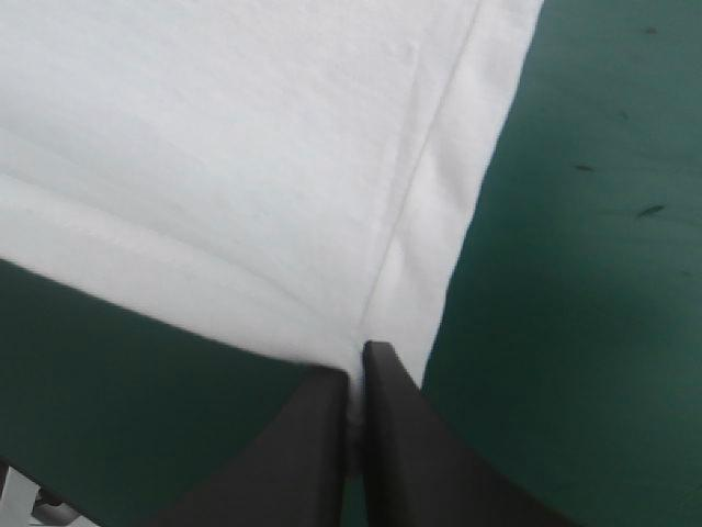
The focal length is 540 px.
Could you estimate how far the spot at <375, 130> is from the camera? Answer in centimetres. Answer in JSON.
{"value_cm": 15.0}
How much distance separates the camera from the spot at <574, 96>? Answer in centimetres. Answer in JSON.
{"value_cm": 13.2}
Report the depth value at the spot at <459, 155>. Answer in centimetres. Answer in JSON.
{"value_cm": 14.2}
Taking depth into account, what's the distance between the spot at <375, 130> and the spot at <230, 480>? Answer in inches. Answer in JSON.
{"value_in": 4.1}
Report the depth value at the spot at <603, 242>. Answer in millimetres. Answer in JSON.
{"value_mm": 136}
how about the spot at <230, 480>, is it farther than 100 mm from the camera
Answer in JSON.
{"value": false}
